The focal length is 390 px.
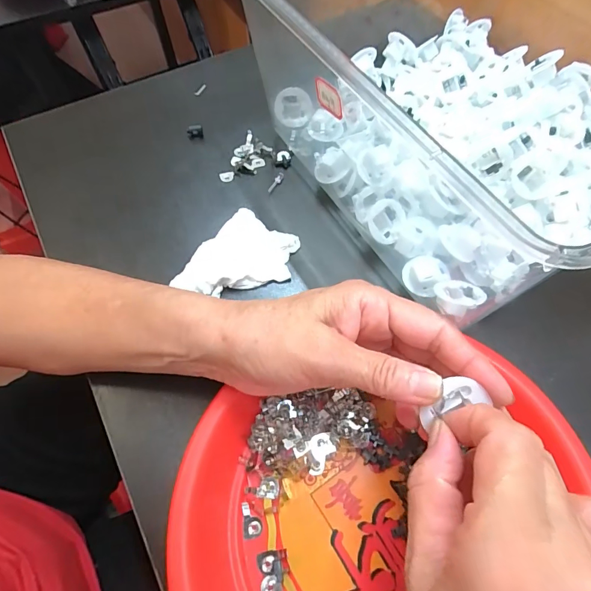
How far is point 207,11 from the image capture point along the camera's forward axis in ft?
1.983

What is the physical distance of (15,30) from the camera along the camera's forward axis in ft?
1.619

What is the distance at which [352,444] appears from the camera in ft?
0.804

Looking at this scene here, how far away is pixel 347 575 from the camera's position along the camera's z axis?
215 millimetres

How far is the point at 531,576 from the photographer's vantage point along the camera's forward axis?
11.2 centimetres

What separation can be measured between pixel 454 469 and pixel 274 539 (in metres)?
0.121

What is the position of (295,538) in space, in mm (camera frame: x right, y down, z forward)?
(0, 139, 224)

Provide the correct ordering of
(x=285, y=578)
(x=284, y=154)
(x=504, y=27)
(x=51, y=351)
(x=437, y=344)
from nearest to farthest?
(x=437, y=344) → (x=285, y=578) → (x=51, y=351) → (x=284, y=154) → (x=504, y=27)

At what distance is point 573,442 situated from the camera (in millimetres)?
231

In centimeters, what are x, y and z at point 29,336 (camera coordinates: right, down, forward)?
(-16.1, 2.5, 24.1)

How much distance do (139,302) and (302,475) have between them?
0.465ft

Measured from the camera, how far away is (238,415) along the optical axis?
0.245m

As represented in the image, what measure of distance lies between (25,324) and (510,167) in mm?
345

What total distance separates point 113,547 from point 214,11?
2.346ft

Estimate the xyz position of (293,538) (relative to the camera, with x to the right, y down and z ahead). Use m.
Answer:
(-0.001, 0.138, 0.224)

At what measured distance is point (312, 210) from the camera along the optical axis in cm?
34.7

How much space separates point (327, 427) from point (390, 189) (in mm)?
198

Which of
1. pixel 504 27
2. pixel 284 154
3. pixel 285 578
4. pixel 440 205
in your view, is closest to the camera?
pixel 285 578

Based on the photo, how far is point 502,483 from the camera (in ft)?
0.422

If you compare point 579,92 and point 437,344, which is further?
point 579,92

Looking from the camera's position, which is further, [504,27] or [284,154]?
[504,27]

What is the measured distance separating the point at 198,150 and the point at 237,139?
40mm

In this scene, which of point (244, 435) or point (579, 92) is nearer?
point (244, 435)
